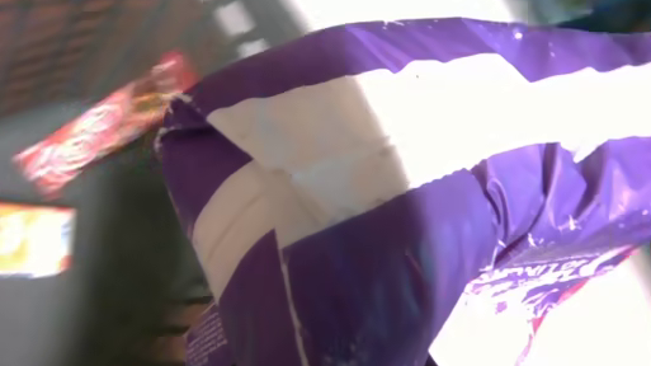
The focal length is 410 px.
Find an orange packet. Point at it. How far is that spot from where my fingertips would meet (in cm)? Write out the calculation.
Where the fingertips would meet: pixel (323, 306), depth ≈ 9.5 cm
Orange packet: pixel (8, 239), depth ≈ 33.8 cm
Ahead = object depth − fingertip depth = 33.8 − 9.5 = 24.3 cm
Right of the fingertips ≈ -26.4 cm
Down from the fingertips ≈ 3.2 cm
Total distance = √(ahead² + right² + down²) = √(24.3² + (-26.4)² + 3.2²) = 36.0 cm
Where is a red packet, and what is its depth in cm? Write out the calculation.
Pixel: (104, 132)
Opposite edges: (28, 180), (192, 69)
Apparent span = √((192 − 28)² + (180 − 69)²) = 198 px
Actual span ≈ 18.2 cm
Depth = focal length × actual span / apparent span = 410 × 18.2 / 198 = 37.7 cm
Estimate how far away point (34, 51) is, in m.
0.30
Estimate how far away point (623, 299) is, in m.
0.55
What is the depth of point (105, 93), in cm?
40.1
